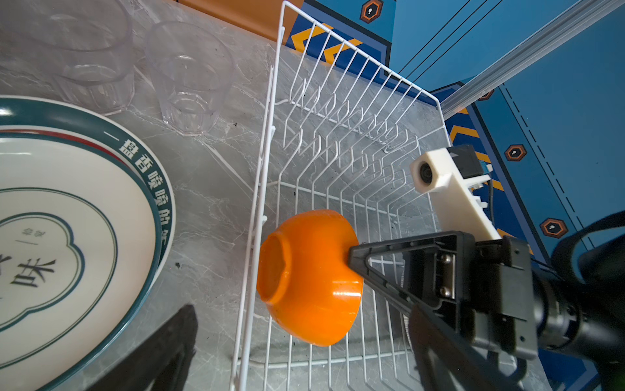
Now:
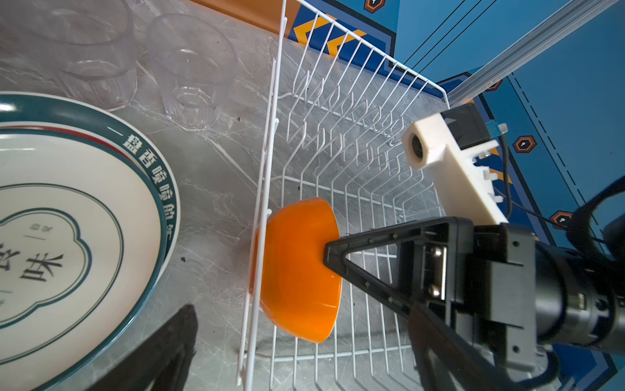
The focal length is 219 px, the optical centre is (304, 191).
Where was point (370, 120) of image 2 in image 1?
[366, 127]
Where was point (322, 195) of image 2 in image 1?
[317, 201]
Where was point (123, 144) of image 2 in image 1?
[119, 148]
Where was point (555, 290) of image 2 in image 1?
[539, 301]
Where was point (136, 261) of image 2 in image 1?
[130, 267]
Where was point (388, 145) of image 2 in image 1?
[383, 152]
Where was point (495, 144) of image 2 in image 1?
moved
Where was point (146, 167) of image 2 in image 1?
[142, 172]
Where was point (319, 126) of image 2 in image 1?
[315, 133]
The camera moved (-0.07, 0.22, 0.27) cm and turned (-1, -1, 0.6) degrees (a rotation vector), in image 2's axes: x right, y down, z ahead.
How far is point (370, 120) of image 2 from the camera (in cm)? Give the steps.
Match in image 1: (366, 127)
Lens distortion: small
Without the rotation = (366, 127) rotated by (1, 1, -0.6) degrees = (370, 122)
Shift in y = 122 - 120 = 2 px, too small to triangulate
Depth by eye ~ 47.7 cm
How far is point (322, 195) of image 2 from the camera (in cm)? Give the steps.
Match in image 1: (317, 201)
Lens distortion: small
Without the rotation = (317, 201) rotated by (1, 1, -0.6) degrees = (321, 197)
Shift in y = 197 - 195 = 2 px, too small to triangulate
Depth by eye ~ 34.5 cm
